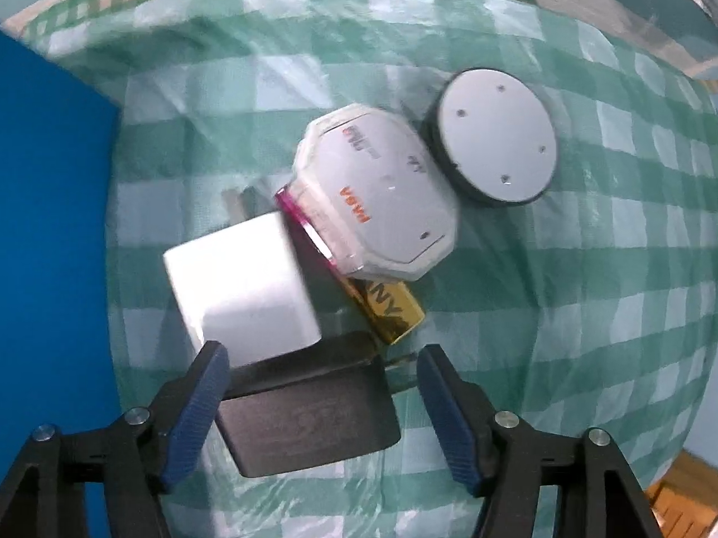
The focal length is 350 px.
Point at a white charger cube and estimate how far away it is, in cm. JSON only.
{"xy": [242, 292], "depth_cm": 11.8}
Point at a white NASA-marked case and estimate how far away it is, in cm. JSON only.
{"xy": [376, 197], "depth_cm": 11.4}
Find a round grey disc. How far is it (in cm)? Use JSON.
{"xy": [496, 136], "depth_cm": 11.5}
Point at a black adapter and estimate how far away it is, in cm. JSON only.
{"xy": [309, 420], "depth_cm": 10.8}
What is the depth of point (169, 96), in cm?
13.8
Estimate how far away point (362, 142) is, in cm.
11.6
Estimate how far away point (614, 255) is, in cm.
14.4
